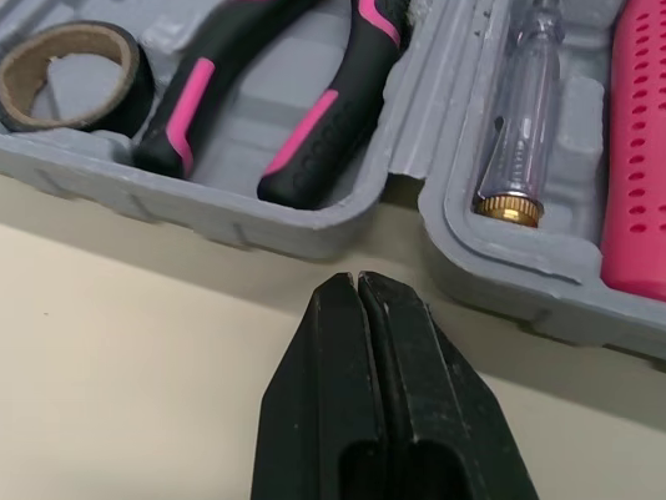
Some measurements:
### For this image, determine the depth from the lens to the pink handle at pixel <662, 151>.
0.099m

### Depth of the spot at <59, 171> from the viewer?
0.102m

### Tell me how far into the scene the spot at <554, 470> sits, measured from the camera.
0.089m

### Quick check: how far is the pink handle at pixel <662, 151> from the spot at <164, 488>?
0.117m

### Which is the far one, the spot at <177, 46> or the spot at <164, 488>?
The spot at <177, 46>

